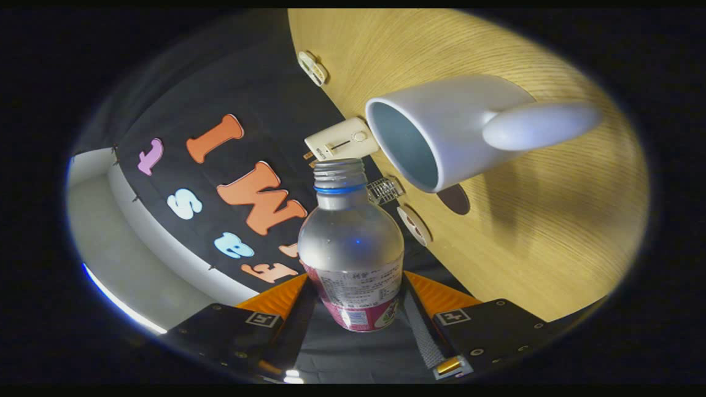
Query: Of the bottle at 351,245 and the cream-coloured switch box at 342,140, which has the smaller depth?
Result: bottle
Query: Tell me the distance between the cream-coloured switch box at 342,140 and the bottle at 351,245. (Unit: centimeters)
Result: 42.3
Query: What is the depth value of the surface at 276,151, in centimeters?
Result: 75.7
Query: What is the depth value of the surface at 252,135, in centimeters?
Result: 69.0
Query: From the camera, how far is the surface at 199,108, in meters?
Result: 0.555
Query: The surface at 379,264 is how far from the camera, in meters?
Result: 0.102
